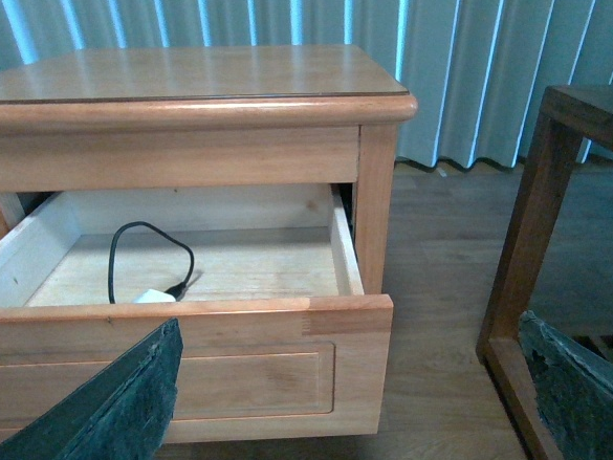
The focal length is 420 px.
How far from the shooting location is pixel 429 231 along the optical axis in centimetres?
112.1

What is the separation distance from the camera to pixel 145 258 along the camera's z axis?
1.670 ft

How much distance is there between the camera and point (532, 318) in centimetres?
9.7

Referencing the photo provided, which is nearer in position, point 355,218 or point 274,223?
point 355,218

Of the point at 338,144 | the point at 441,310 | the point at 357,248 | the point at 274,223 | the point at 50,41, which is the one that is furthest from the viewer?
the point at 50,41

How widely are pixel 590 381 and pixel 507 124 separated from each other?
1.535m

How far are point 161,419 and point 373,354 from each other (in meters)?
0.230

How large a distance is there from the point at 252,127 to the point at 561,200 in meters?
0.434

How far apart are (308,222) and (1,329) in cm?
35.7

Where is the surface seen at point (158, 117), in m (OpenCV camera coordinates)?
(-0.133, -0.101, 0.378)

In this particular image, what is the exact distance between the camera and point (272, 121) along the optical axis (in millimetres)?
387

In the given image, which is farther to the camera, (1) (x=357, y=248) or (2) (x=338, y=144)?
(1) (x=357, y=248)

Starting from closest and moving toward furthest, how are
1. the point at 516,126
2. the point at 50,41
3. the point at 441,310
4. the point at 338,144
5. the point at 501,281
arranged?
the point at 338,144 → the point at 501,281 → the point at 441,310 → the point at 50,41 → the point at 516,126

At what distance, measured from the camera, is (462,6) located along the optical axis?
1.244 m

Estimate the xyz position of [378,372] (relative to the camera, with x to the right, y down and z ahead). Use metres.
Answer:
(0.054, 0.106, 0.307)

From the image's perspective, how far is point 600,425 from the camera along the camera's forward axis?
2.87 inches

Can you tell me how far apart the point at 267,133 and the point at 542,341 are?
343 millimetres

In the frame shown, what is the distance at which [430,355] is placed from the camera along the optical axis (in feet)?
2.466

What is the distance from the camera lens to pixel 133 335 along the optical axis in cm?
27.9

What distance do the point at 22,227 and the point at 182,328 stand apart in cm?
28.0

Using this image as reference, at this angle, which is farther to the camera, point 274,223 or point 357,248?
point 274,223

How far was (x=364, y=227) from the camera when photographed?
46.1 cm

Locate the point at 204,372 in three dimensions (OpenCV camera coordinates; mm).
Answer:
(-73, 103, 298)
